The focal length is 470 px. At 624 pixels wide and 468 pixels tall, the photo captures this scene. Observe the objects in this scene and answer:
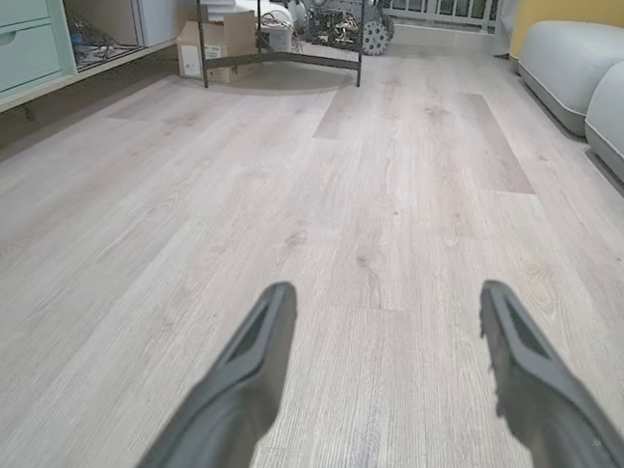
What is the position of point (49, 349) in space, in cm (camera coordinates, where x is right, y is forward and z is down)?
(-41.6, 83.3, 18.6)

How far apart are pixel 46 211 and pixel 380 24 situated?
2.621 metres

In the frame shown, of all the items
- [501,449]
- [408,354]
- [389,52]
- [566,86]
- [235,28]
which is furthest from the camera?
[389,52]

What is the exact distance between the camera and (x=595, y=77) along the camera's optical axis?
1645mm

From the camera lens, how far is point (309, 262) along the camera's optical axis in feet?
3.393

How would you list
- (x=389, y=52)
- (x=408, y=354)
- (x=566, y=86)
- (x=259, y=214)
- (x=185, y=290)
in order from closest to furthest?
(x=408, y=354) → (x=185, y=290) → (x=259, y=214) → (x=566, y=86) → (x=389, y=52)

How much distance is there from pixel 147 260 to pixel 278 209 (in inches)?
13.24

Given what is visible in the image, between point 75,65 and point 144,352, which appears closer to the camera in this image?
point 144,352

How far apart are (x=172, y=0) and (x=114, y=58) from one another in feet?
1.591

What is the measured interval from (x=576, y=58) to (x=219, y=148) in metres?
1.452

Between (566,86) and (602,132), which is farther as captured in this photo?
(566,86)

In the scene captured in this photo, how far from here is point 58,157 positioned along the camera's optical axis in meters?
1.529

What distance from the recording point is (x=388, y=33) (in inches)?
132.55

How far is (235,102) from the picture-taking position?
206.3 cm

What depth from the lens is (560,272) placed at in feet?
3.245

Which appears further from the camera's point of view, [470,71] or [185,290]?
[470,71]

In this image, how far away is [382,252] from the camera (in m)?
1.067

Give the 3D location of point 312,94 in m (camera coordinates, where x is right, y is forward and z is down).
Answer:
(0.003, 2.227, -0.651)

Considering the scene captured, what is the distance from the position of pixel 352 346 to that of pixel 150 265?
0.468m

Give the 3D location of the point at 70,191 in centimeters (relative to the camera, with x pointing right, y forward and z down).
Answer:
(-61.3, 133.6, -11.0)

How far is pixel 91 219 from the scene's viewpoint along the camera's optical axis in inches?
47.52

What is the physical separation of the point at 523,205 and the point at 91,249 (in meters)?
1.089

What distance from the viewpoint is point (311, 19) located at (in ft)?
11.056
